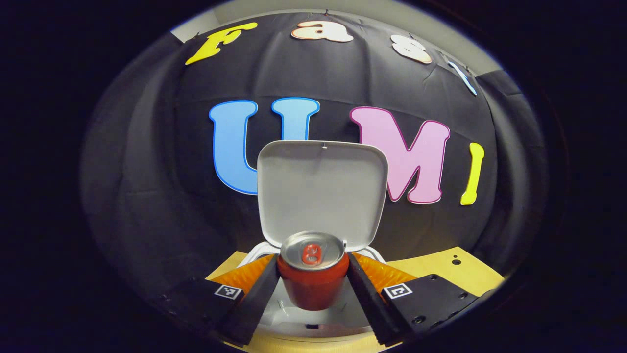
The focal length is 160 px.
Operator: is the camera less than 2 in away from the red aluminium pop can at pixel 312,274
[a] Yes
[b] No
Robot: b
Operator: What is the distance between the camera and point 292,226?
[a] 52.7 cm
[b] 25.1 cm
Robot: b
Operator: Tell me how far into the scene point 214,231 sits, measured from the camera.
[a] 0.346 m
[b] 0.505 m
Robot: b
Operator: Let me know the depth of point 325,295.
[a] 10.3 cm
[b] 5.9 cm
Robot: a
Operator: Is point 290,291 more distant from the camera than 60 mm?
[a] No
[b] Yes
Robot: b
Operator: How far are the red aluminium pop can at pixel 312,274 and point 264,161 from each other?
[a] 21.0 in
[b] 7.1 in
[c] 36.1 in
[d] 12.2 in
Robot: b
